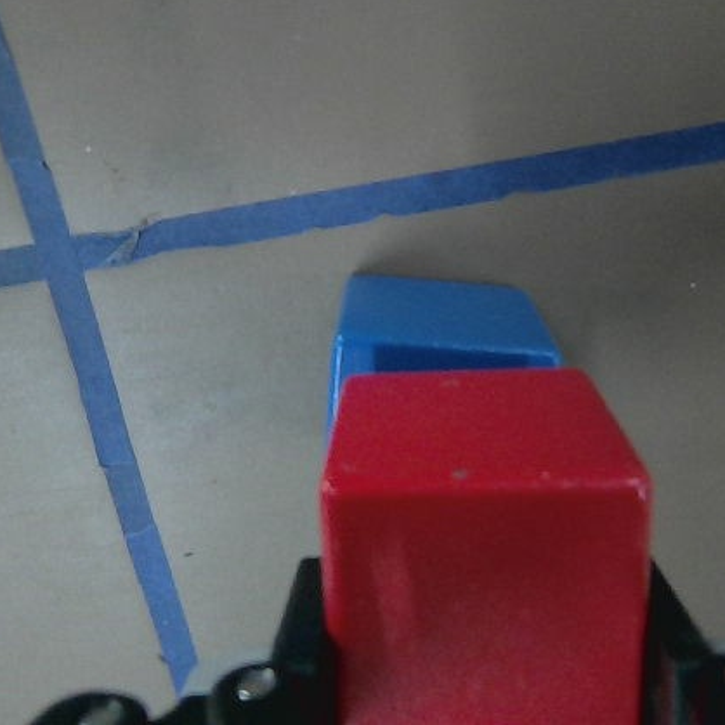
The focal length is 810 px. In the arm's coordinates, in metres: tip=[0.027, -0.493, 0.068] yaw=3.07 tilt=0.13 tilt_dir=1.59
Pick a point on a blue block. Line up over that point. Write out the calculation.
Blue block: at (401, 325)
Where the gripper would land: (473, 599)
Gap right in the picture ~ -0.013 m
Gap up in the picture ~ 0.048 m
Picture right, in the arm's axes = (cos(yaw), sin(yaw)) = (cos(3.07), sin(3.07)) = (-0.997, 0.072)
Picture up, in the arm's axes = (-sin(yaw), cos(yaw)) = (-0.072, -0.997)
Move = gap right * picture right + gap up * picture up = -0.013 * (-0.997, 0.072) + 0.048 * (-0.072, -0.997) = (0.010, -0.049) m
Goal = tip + move = (0.027, -0.493) + (0.010, -0.049) = (0.037, -0.542) m
Length of the move = sqrt(0.010**2 + (-0.049)**2) = 0.050 m
Lined up to begin with (within 0.02 m)? 0.050 >= 0.02, so no
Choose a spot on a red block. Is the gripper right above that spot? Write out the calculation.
Red block: at (486, 495)
Where the gripper would land: (473, 599)
Gap right in the picture ~ -0.001 m
Gap up in the picture ~ 0.038 m
Picture right, in the arm's axes = (cos(yaw), sin(yaw)) = (cos(3.07), sin(3.07)) = (-0.997, 0.072)
Picture up, in the arm's axes = (-sin(yaw), cos(yaw)) = (-0.072, -0.997)
Move = gap right * picture right + gap up * picture up = -0.001 * (-0.997, 0.072) + 0.038 * (-0.072, -0.997) = (-0.002, -0.038) m
Goal = tip + move = (0.027, -0.493) + (-0.002, -0.038) = (0.025, -0.531) m
Length of the move = sqrt((-0.002)**2 + (-0.038)**2) = 0.038 m
Lined up (within 0.02 m)? 0.038 >= 0.02, so no
